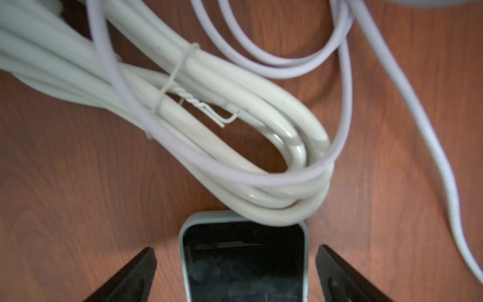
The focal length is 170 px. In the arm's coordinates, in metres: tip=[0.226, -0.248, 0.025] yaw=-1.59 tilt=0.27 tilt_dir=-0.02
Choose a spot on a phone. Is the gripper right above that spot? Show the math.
Phone: pixel (244, 260)
Spot straight below the gripper: (238, 241)
Offset right in the picture ≈ 0.003 m
Offset up in the picture ≈ -0.013 m
Picture right, in the arm's axes = (cos(yaw), sin(yaw)) = (cos(-1.59), sin(-1.59)) = (-0.019, -1.000)
Picture up, in the arm's axes = (-sin(yaw), cos(yaw)) = (1.000, -0.019)
Move = offset right · picture right + offset up · picture up = 0.003 · (-0.019, -1.000) + (-0.013) · (1.000, -0.019) = (-0.013, -0.003) m
Goal = tip + move = (0.226, -0.248) + (-0.013, -0.003) = (0.213, -0.251) m
Length of the move = √((-0.013)² + (-0.003)²) = 0.013 m
Lined up (within 0.02 m)? 0.013 < 0.02, so yes
